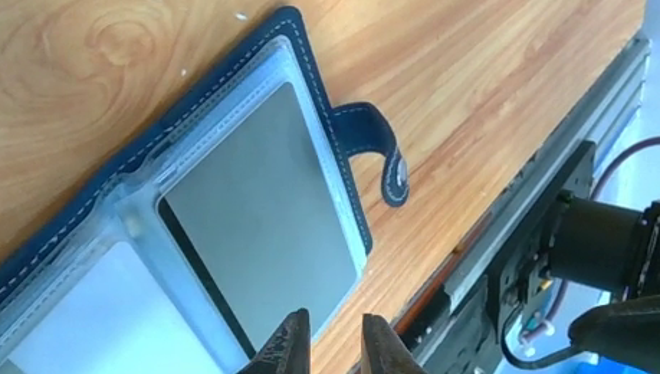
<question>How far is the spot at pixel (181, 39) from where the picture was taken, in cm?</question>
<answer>16.0</answer>
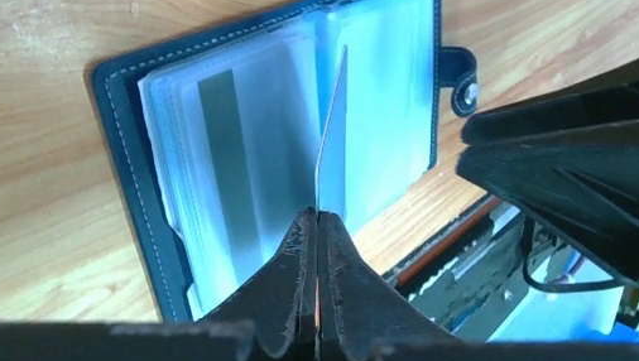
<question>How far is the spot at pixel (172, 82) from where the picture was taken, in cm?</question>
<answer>15.4</answer>
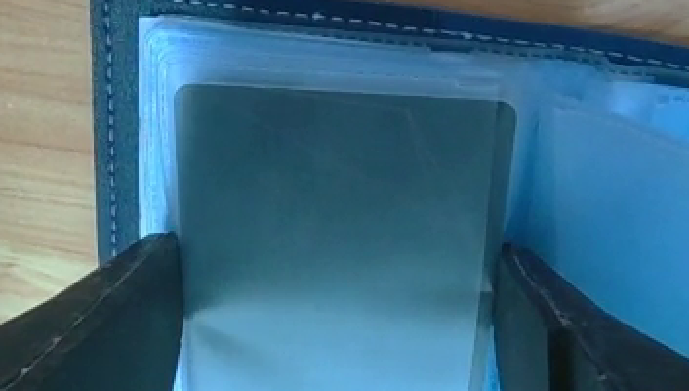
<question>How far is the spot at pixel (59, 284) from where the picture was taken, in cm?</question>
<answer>17.0</answer>
